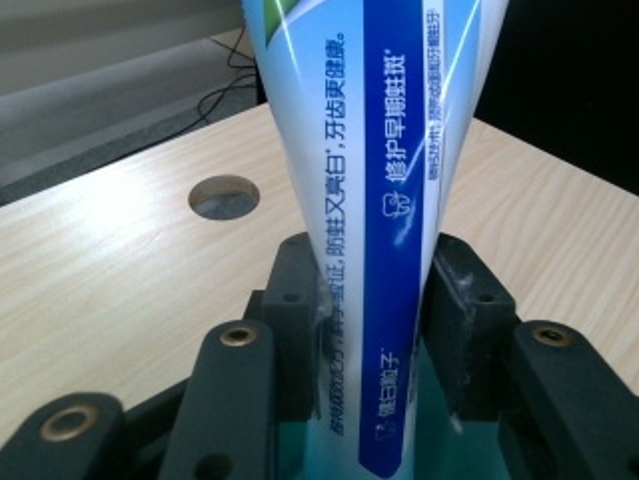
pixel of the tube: x=376, y=201
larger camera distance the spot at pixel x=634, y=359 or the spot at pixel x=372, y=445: The spot at pixel x=634, y=359
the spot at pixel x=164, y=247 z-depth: 27cm
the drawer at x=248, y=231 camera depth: No drawer in view
